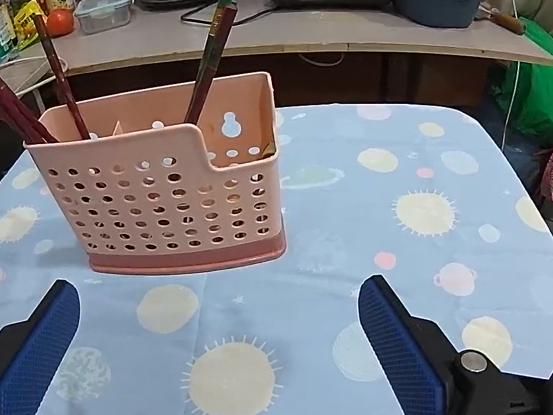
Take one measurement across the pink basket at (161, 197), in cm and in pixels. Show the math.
Real size: about 15.8 cm
Edges: (145, 89), (172, 273)
Size in pixels = sqrt((172 - 145)^2 + (273 - 89)^2) = 186 px
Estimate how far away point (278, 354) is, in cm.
25.5
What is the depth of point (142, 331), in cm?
28.6
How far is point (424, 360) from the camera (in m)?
0.067
